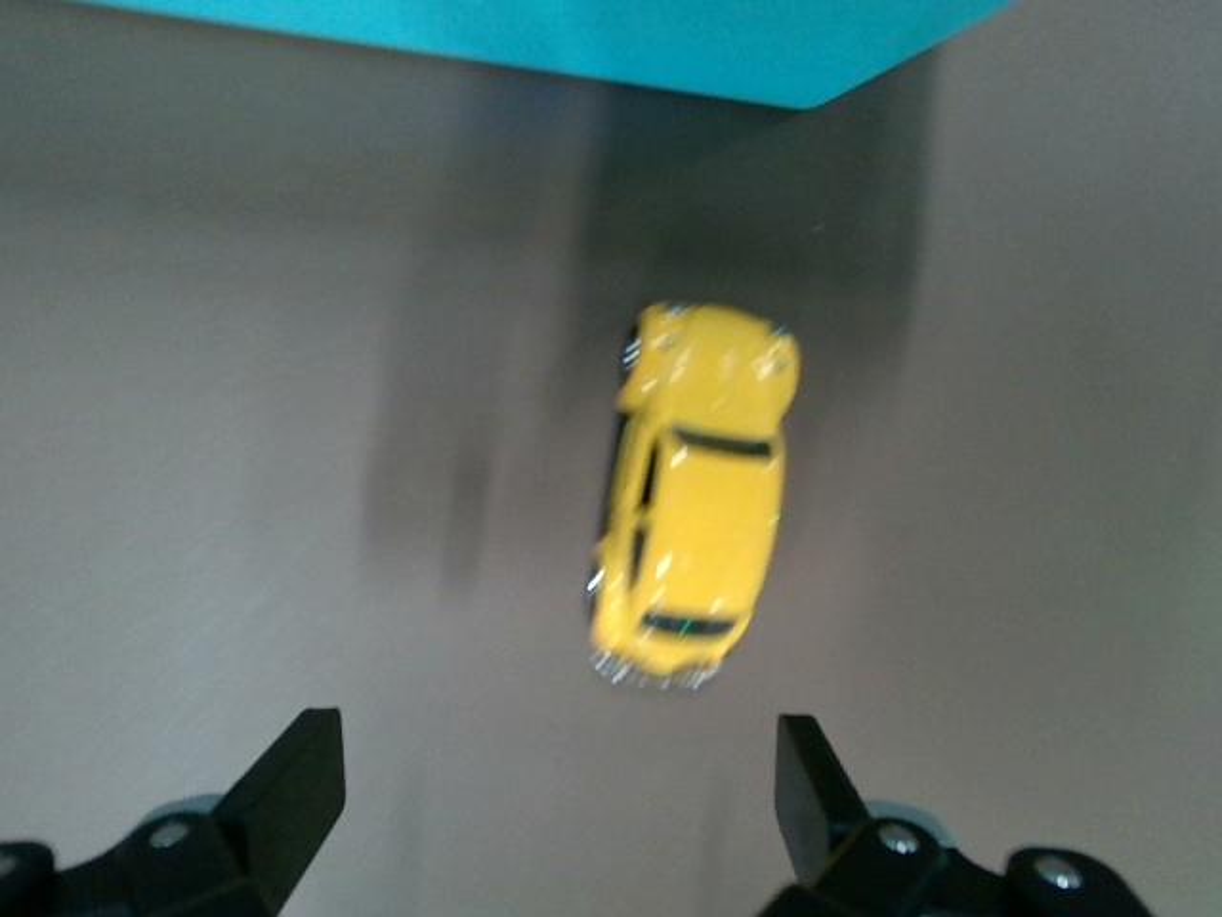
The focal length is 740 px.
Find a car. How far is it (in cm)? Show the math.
Position in the image: (692, 493)
Opposite edges: (608, 483), (779, 512)
Apparent span = √((779 − 608)² + (512 − 483)²) = 173 px
True span ≈ 5.0 cm
Depth = focal length × true span ÷ apparent span = 740 × 5.0 ÷ 173 = 21.4 cm
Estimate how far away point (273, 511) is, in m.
0.205
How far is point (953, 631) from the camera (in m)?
0.251
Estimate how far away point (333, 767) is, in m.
0.146
